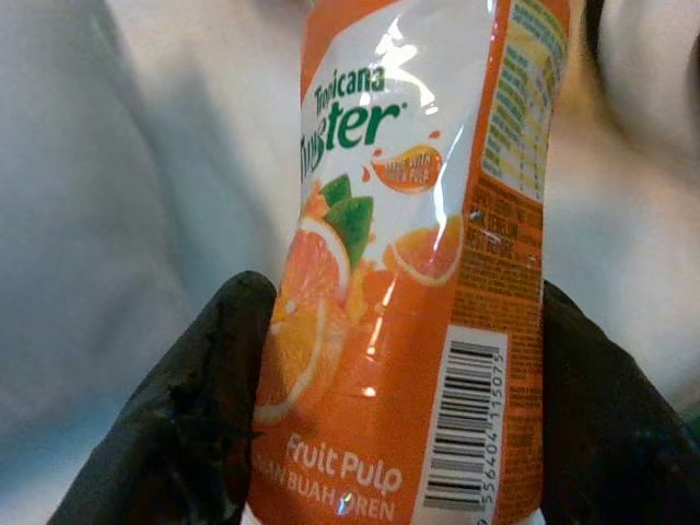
camera depth of the spot at pixel [634, 56] (inches) = 5.0
the bottle located at [415, 252] depth (from camera) (inches) = 2.6
the spot at pixel [546, 329] camera range (inches) = 3.1
the spot at pixel [475, 216] z-depth (inches) = 2.7
the spot at pixel [328, 420] depth (from camera) (inches) = 2.6
